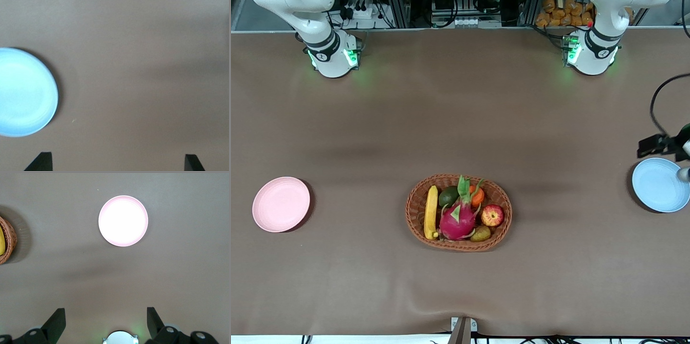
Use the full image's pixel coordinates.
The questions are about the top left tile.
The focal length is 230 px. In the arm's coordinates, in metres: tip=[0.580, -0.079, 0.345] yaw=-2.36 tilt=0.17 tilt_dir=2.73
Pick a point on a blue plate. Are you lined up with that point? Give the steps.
Blue plate: at (10, 91)
Spot straight below the gripper: (117, 72)
Error right in the picture: about -0.240 m
Error up in the picture: about -0.034 m
Picture right, in the arm's axes = (cos(yaw), sin(yaw)) = (cos(-2.36), sin(-2.36)) = (-0.710, -0.704)
Picture up, in the arm's axes = (-sin(yaw), cos(yaw)) = (0.704, -0.710)
Move = error right * picture right + error up * picture up = -0.240 * (-0.710, -0.704) + (-0.034) * (0.704, -0.710) = (0.146, 0.193) m
Target = tip + move = (0.580, -0.079) + (0.146, 0.193) = (0.726, 0.114) m
Distance to move = sqrt(0.146^2 + 0.193^2) = 0.242 m
Lined up (within 0.02 m)? 0.242 >= 0.02, so no
